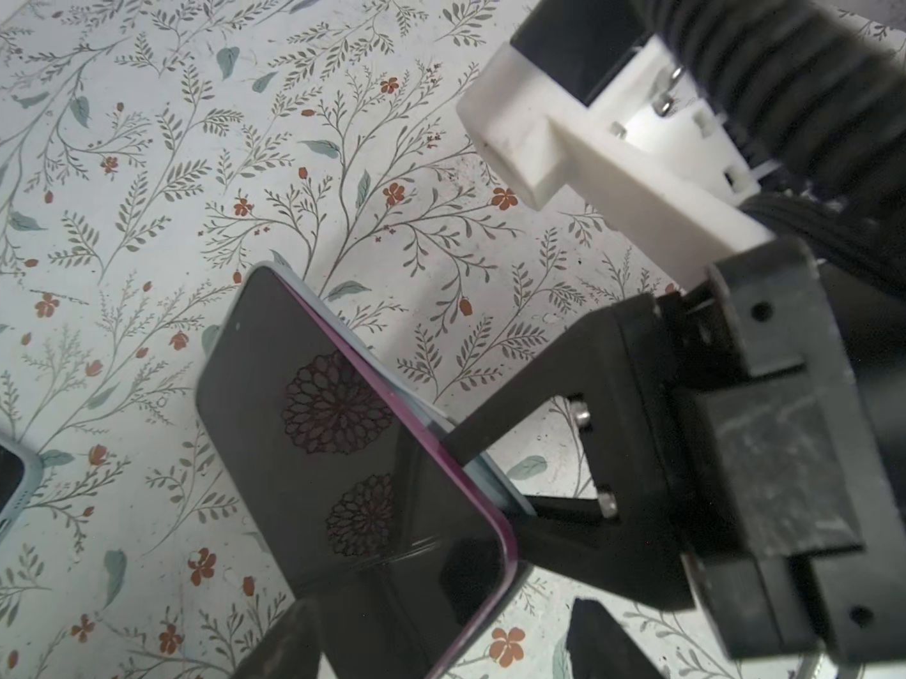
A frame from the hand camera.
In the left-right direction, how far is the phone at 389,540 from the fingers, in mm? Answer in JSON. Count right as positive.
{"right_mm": -16}
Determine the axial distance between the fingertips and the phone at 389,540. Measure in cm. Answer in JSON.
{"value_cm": 3.7}
